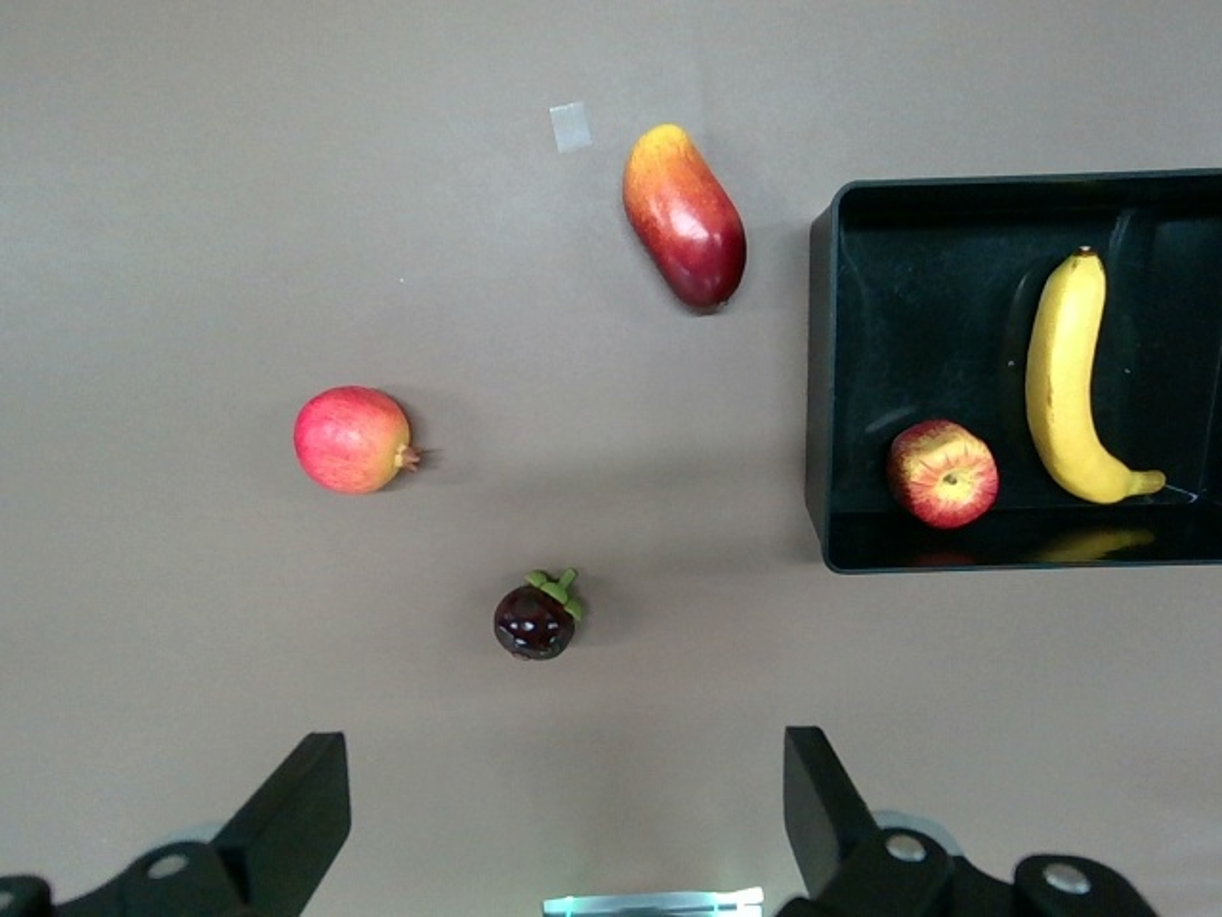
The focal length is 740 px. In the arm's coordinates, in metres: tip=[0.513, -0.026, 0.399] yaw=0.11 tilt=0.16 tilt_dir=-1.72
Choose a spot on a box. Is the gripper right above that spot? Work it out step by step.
Box: pixel (860, 365)
Going straight down, the gripper lands at: (625, 419)
Gap right in the image ≈ 0.174 m
Gap up in the image ≈ 0.038 m
Image right, in the arm's axes = (cos(yaw), sin(yaw)) = (cos(0.11), sin(0.11)) = (0.994, 0.110)
Image up, in the arm's axes = (-sin(yaw), cos(yaw)) = (-0.110, 0.994)
Move = gap right × image right + gap up × image up = 0.174 × (0.994, 0.110) + 0.038 × (-0.110, 0.994) = (0.169, 0.057) m
Goal = tip + move = (0.513, -0.026) + (0.169, 0.057) = (0.682, 0.031) m
Distance to move = √(0.169² + 0.057²) = 0.178 m
Lined up (within 0.02 m)? 0.178 ≥ 0.02, so no
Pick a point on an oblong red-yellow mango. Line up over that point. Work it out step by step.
Oblong red-yellow mango: pixel (684, 216)
Going straight down, the gripper lands at: (625, 419)
Gap right in the image ≈ 0.041 m
Gap up in the image ≈ 0.140 m
Image right, in the arm's axes = (cos(yaw), sin(yaw)) = (cos(0.11), sin(0.11)) = (0.994, 0.110)
Image up, in the arm's axes = (-sin(yaw), cos(yaw)) = (-0.110, 0.994)
Move = gap right × image right + gap up × image up = 0.041 × (0.994, 0.110) + 0.140 × (-0.110, 0.994) = (0.025, 0.144) m
Goal = tip + move = (0.513, -0.026) + (0.025, 0.144) = (0.538, 0.118) m
Distance to move = √(0.025² + 0.144²) = 0.146 m
Lined up before moving (within 0.02 m)? 0.146 ≥ 0.02, so no
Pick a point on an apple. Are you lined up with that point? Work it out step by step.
Apple: pixel (942, 474)
Going straight down, the gripper lands at: (625, 419)
Gap right in the image ≈ 0.216 m
Gap up in the image ≈ -0.029 m
Image right, in the arm's axes = (cos(yaw), sin(yaw)) = (cos(0.11), sin(0.11)) = (0.994, 0.110)
Image up, in the arm's axes = (-sin(yaw), cos(yaw)) = (-0.110, 0.994)
Move = gap right × image right + gap up × image up = 0.216 × (0.994, 0.110) + (-0.029) × (-0.110, 0.994) = (0.218, -0.005) m
Goal = tip + move = (0.513, -0.026) + (0.218, -0.005) = (0.731, -0.031) m
Distance to move = √(0.218² + (-0.005)²) = 0.218 m
Lined up (within 0.02 m)? 0.218 ≥ 0.02, so no
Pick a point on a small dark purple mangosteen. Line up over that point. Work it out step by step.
Small dark purple mangosteen: pixel (537, 618)
Going straight down, the gripper lands at: (625, 419)
Gap right in the image ≈ -0.064 m
Gap up in the image ≈ -0.135 m
Image right, in the arm's axes = (cos(yaw), sin(yaw)) = (cos(0.11), sin(0.11)) = (0.994, 0.110)
Image up, in the arm's axes = (-sin(yaw), cos(yaw)) = (-0.110, 0.994)
Move = gap right × image right + gap up × image up = -0.064 × (0.994, 0.110) + (-0.135) × (-0.110, 0.994) = (-0.049, -0.141) m
Goal = tip + move = (0.513, -0.026) + (-0.049, -0.141) = (0.464, -0.167) m
Distance to move = √((-0.049)² + (-0.141)²) = 0.149 m
Lined up before moving (within 0.02 m)? 0.149 ≥ 0.02, so no
